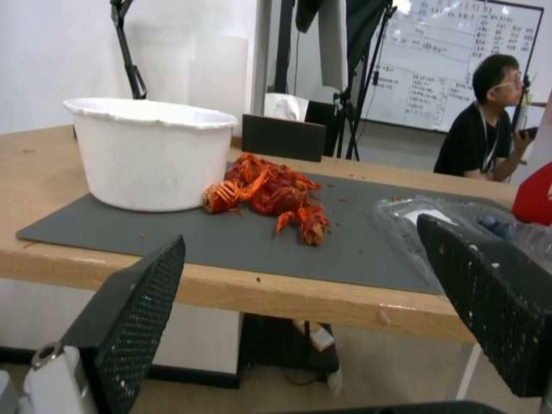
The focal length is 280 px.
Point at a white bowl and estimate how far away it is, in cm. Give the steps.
Position in the image: (152, 154)
Opposite edges: (80, 150), (225, 162)
Size in pixels = √((225 - 80)² + (162 - 150)²) = 145 px
Physical size ≈ 18.2 cm
Depth = focal length × physical size / size in pixels = 280 × 18.2 / 145 = 35.1 cm
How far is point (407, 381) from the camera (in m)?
1.253
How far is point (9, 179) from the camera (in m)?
0.397
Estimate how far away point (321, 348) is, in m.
1.229
